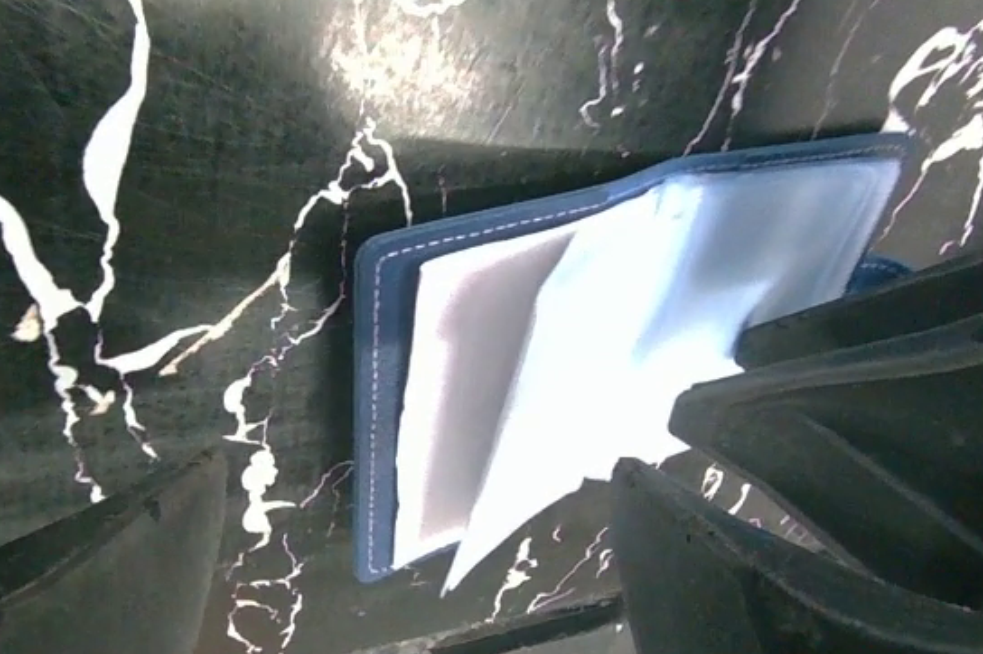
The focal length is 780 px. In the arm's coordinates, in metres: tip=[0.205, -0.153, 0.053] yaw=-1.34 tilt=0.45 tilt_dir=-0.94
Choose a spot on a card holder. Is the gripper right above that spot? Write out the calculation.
Card holder: pixel (542, 362)
Going straight down, the gripper lands at: (361, 385)
Error right in the image ≈ 0.045 m
Error up in the image ≈ -0.009 m, after correcting for the viewing angle (in raw pixels, the point is above the landing spot)
Image right, in the arm's axes = (cos(yaw), sin(yaw)) = (cos(-1.34), sin(-1.34)) = (0.229, -0.973)
Image up, in the arm's axes = (-sin(yaw), cos(yaw)) = (0.973, 0.229)
Move = error right · image right + error up · image up = 0.045 · (0.229, -0.973) + (-0.009) · (0.973, 0.229) = (0.002, -0.046) m
Goal = tip + move = (0.205, -0.153) + (0.002, -0.046) = (0.207, -0.199) m
Length of the move = √(0.002² + (-0.046)²) = 0.046 m
Lined up (within 0.02 m)? 0.046 ≥ 0.02, so no
